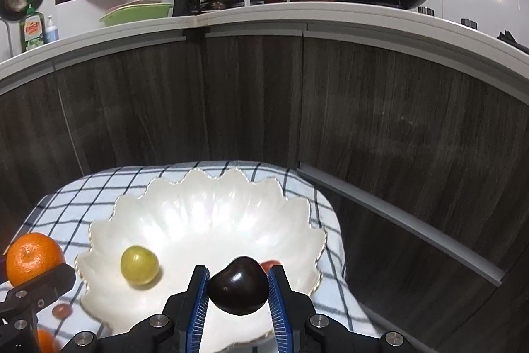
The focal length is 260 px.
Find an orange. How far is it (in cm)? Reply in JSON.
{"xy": [33, 256], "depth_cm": 11.8}
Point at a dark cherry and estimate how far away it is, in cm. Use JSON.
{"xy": [238, 286], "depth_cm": 10.8}
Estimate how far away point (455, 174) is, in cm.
33.0
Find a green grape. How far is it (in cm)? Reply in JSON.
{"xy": [138, 265], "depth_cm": 27.0}
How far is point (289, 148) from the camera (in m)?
0.625
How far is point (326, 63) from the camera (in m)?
0.438
